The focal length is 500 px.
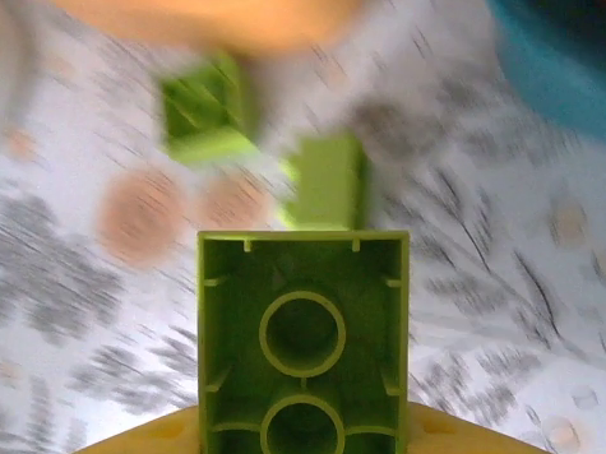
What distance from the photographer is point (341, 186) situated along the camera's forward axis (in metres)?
0.154

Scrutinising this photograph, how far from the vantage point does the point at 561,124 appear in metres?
0.158

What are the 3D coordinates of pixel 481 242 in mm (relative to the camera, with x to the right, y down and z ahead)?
(61, 5, 170)

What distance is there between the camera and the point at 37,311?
21.7 centimetres

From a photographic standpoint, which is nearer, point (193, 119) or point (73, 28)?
point (193, 119)

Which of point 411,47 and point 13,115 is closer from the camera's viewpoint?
point 411,47

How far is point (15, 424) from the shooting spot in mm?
211

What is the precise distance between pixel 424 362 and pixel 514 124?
0.287ft

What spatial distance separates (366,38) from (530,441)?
0.153 metres

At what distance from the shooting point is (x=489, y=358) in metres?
0.163

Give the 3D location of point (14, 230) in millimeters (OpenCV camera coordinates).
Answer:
(-134, 1, 227)

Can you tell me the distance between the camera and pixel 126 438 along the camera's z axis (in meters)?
0.076

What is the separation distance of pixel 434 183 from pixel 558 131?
4.3cm

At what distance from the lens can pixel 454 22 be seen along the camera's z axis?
0.605 ft

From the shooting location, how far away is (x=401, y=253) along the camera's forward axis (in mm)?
77

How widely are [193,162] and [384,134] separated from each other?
0.078 meters

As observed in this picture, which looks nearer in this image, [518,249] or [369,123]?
[518,249]

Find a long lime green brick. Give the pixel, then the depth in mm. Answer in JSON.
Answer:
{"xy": [305, 371], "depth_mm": 77}
